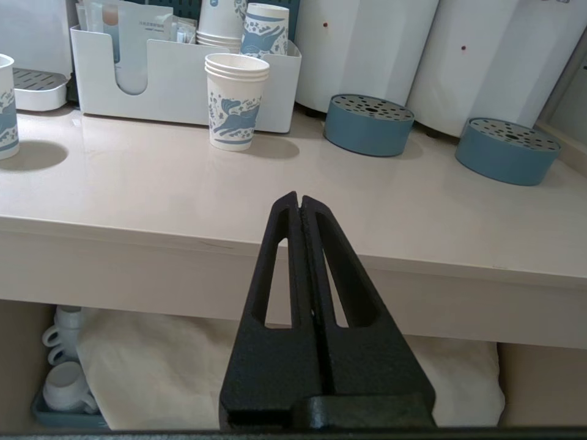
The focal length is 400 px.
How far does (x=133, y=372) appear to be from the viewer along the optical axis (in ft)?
1.965

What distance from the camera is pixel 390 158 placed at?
0.554m

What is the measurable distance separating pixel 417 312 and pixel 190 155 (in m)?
0.299

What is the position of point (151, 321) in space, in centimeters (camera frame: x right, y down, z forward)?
(-22.7, 16.1, 61.9)

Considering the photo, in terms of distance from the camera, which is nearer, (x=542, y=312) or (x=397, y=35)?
(x=542, y=312)

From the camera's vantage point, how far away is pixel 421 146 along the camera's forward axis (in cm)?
61.3

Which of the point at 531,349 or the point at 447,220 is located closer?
the point at 447,220

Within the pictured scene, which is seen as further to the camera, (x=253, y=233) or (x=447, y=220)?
(x=447, y=220)

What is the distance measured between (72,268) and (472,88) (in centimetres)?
57.6

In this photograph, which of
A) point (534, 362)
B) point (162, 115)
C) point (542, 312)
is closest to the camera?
point (542, 312)

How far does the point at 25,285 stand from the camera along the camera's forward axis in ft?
1.168

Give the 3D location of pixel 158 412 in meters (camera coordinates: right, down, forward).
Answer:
(-0.212, 0.304, 0.609)

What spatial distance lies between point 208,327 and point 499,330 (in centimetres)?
41.1

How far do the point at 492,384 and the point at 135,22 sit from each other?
0.766m

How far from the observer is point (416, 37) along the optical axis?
1.937 feet

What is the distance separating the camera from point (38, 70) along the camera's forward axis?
54.4 cm

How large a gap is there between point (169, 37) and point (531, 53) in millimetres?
485

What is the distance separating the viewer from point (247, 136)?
0.487 m

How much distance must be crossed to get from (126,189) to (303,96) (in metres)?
0.359

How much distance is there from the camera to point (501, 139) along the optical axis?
1.765 feet

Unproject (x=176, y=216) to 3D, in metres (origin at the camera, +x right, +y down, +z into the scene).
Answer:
(-0.105, -0.004, 0.350)

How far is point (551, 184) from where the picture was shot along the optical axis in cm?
57.1

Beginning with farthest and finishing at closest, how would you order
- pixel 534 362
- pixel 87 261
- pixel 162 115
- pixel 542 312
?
pixel 534 362 → pixel 162 115 → pixel 542 312 → pixel 87 261
